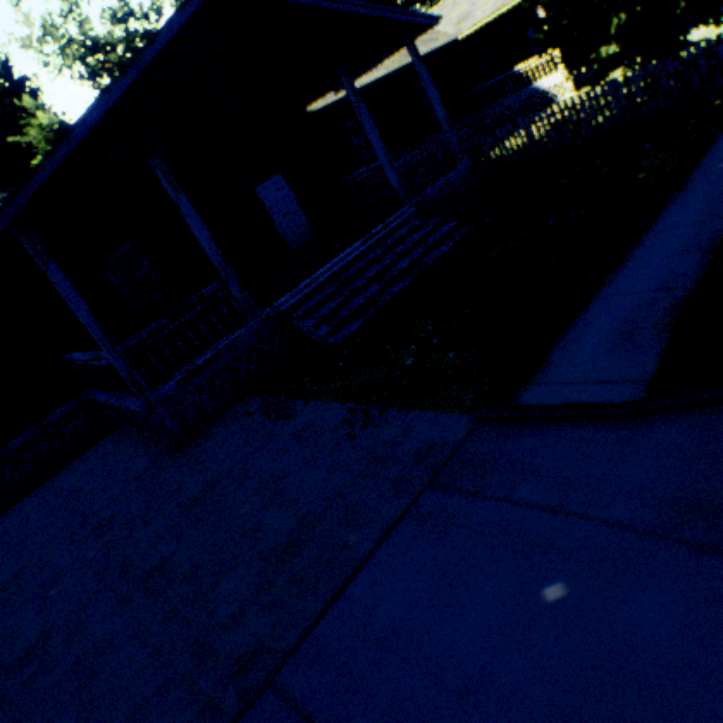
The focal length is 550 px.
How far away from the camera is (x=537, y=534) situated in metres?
4.20

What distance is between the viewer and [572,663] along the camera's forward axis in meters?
3.30

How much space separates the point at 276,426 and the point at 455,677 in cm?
539

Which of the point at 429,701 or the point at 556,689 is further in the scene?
the point at 429,701

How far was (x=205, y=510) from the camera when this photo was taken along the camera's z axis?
734cm

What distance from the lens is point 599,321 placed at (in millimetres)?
6195

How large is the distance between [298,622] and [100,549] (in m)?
4.47

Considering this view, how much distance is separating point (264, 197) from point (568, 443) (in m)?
13.6

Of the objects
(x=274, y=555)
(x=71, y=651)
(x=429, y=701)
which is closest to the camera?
(x=429, y=701)

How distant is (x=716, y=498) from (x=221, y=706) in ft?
12.8

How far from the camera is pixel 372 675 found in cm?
394

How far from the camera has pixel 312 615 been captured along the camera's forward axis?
4762 mm

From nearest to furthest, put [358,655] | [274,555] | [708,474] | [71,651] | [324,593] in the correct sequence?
[708,474] < [358,655] < [324,593] < [274,555] < [71,651]

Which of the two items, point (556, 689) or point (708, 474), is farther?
point (708, 474)

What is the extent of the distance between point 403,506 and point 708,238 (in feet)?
16.0

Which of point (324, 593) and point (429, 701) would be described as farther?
point (324, 593)

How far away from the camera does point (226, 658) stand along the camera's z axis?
191 inches

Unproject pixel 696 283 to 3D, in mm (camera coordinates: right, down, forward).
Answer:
(3573, -853, 5861)

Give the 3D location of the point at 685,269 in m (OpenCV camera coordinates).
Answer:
(3.67, -1.06, 6.20)

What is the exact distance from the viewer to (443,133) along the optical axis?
45.4ft

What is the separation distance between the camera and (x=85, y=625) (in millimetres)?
6431

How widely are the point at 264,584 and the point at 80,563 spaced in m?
3.93

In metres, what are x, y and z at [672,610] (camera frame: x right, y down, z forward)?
(1.78, 1.41, 3.28)
